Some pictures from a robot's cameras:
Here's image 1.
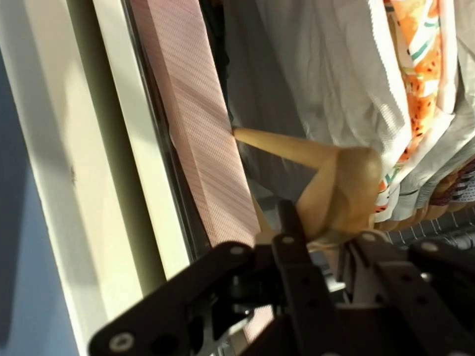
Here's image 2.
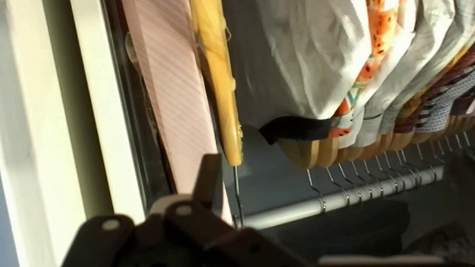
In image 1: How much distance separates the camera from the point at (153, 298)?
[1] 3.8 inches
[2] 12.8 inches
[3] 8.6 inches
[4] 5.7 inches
1

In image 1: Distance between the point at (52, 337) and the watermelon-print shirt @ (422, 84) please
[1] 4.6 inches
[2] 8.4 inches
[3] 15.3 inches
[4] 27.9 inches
3

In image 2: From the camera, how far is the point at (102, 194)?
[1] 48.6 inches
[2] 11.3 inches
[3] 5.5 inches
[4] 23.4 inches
2

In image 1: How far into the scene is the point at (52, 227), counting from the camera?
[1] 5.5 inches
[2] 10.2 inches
1

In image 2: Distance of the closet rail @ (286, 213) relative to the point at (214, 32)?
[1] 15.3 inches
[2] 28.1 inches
1

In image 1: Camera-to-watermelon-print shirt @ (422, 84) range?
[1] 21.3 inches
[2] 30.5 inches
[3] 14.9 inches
3

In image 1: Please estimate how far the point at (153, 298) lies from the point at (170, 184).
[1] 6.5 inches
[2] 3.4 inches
1

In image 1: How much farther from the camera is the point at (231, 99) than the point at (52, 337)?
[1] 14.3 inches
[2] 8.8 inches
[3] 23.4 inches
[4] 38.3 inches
3

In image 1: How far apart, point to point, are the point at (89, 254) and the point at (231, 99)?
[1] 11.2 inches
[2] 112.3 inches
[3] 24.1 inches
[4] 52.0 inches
3

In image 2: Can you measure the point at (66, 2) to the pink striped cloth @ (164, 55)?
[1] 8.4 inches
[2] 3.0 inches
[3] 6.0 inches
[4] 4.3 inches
2

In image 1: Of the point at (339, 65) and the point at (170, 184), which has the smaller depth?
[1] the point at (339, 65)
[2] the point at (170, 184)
2

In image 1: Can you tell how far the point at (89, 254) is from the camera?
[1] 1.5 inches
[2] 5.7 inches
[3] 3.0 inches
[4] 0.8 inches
2

